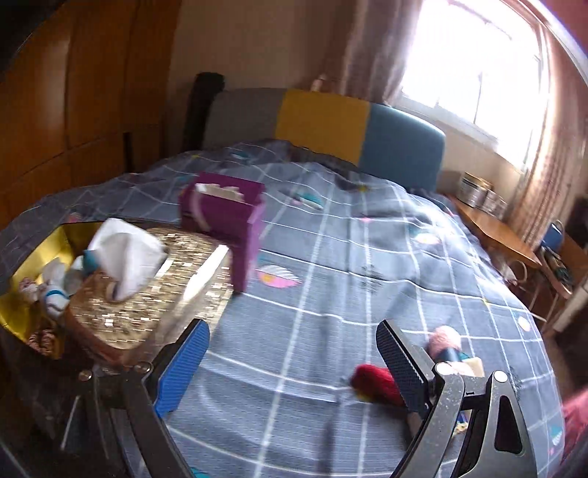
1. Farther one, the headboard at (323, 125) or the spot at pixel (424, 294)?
That's the headboard at (323, 125).
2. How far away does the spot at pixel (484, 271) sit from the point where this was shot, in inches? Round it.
20 in or so.
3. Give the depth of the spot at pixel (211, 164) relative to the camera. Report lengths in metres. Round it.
Approximately 0.70 m.
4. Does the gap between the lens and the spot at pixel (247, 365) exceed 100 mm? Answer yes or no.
Yes.
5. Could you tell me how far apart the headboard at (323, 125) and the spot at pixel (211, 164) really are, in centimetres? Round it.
About 50 cm, straight-line.
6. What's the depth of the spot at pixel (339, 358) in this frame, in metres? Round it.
0.24 m from the camera.
